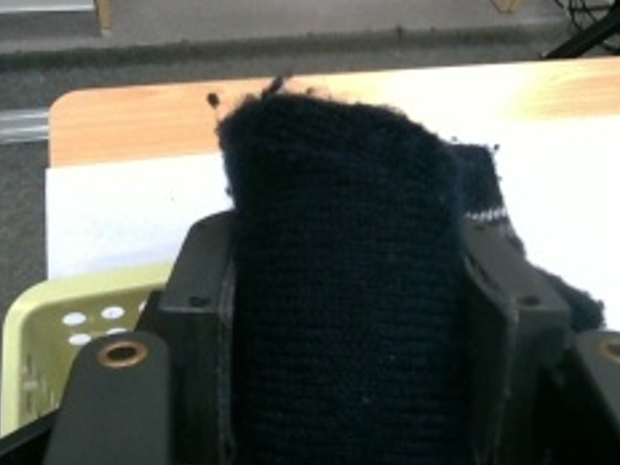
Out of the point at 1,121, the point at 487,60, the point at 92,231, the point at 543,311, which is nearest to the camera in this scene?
the point at 543,311

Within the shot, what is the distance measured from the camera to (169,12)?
1.47 m

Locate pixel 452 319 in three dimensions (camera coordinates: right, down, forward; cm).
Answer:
(2.0, 1.2, 8.4)

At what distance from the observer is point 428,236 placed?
86 mm

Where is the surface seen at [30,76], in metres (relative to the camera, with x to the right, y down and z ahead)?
(-0.625, -0.350, 1.254)

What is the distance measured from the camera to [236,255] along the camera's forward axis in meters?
0.09

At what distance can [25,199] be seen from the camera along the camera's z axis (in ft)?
3.49

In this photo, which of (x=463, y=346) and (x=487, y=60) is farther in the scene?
(x=487, y=60)

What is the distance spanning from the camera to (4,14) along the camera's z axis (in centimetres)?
129.5

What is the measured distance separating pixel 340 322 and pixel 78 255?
0.905 feet

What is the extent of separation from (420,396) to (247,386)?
2.4 cm

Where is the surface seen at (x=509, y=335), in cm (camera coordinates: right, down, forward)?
(2.5, 1.3, 7.6)

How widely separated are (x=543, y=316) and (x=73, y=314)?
0.643ft

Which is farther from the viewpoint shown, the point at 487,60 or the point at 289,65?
the point at 487,60

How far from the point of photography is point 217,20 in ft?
4.86

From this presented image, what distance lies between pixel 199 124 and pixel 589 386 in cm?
39.1

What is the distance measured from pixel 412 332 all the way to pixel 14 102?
1326mm

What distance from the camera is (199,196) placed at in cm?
36.0

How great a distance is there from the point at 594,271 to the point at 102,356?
374 millimetres

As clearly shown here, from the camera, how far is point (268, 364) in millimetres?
82

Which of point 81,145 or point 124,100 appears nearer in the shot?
point 81,145

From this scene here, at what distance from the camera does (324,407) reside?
8.0 cm

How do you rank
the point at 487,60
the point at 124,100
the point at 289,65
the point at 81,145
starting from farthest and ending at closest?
1. the point at 487,60
2. the point at 289,65
3. the point at 124,100
4. the point at 81,145
